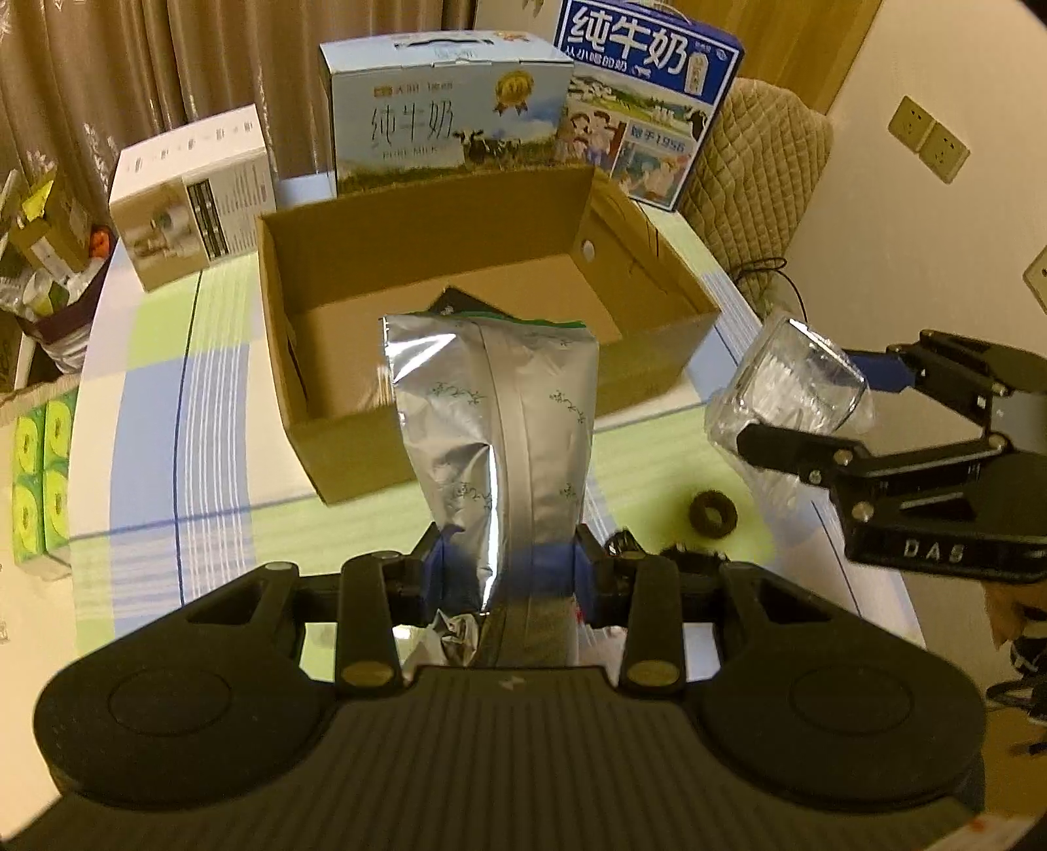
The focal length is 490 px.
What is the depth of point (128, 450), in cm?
34.9
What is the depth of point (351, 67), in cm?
36.8
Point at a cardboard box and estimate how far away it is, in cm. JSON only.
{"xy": [190, 190], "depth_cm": 37.5}
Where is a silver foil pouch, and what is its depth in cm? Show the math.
Location: (496, 400)
Edge pixels: (490, 316), (494, 605)
Size in the image = √((494 - 490)² + (605 - 316)²) = 289 px
Actual size ≈ 8.3 cm
Distance = focal length × actual size / size in the image = 490 × 8.3 / 289 = 14.1 cm
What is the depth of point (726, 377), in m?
0.502
